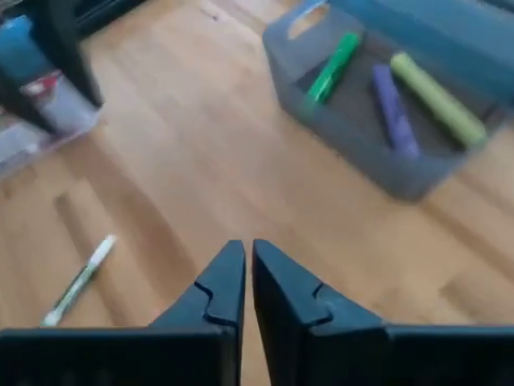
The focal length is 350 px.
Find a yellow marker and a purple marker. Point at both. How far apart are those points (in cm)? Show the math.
Yellow marker: pixel (466, 128), depth ≈ 29.2 cm
Purple marker: pixel (399, 130), depth ≈ 30.3 cm
Offset across the image ≈ 5.1 cm
Depth offset = 30.3 - 29.2 = 1.1 cm
Total distance = sqrt(offset across the image^2 + depth offset^2) = sqrt(5.1^2 + 1.1^2) = 5.2 cm
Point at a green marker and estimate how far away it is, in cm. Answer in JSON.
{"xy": [323, 85], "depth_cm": 34.4}
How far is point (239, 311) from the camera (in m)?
0.064
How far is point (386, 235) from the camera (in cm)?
28.5
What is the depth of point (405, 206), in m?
0.292
